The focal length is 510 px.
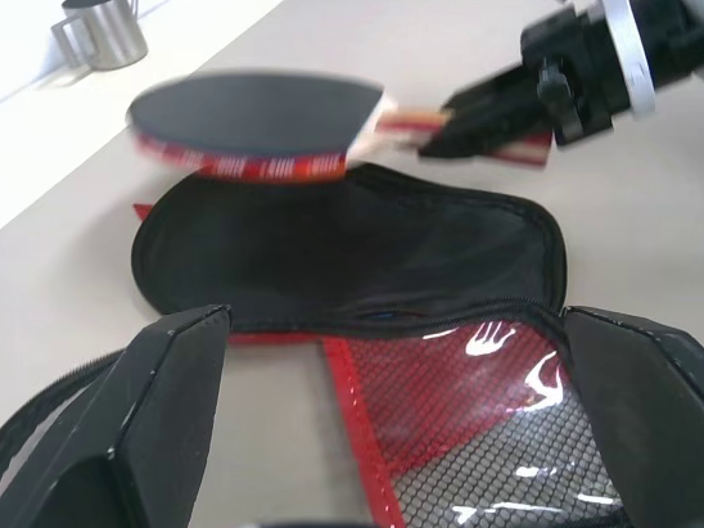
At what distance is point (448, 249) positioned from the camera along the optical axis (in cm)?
30.3

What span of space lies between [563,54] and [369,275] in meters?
0.15

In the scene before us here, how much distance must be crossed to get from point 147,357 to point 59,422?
0.043 feet

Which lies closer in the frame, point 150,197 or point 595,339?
point 595,339

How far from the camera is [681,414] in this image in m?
0.07

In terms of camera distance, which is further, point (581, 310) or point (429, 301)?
point (429, 301)

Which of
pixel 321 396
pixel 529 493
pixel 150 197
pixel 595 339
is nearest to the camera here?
pixel 595 339

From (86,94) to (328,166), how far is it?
0.43 metres

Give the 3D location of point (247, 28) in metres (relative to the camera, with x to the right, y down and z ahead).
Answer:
(-0.131, -0.294, 0.637)

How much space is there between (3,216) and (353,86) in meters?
0.30

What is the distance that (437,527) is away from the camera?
18.4 centimetres

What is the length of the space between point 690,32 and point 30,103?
0.62 meters

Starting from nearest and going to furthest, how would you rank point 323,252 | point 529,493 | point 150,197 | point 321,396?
point 529,493 → point 321,396 → point 323,252 → point 150,197

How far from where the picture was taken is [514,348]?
0.23m

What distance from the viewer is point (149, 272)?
31.1 centimetres

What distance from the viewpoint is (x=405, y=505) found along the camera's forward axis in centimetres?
19.1

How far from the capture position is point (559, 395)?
216 millimetres

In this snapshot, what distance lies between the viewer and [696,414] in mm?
64

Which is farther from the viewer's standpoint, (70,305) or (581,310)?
(70,305)

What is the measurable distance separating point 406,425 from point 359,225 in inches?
5.80

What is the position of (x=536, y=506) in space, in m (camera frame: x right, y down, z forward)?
(0.069, 0.091, 0.183)

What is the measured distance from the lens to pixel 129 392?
2.54 inches

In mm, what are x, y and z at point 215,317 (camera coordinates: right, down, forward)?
(-26, 10, 94)
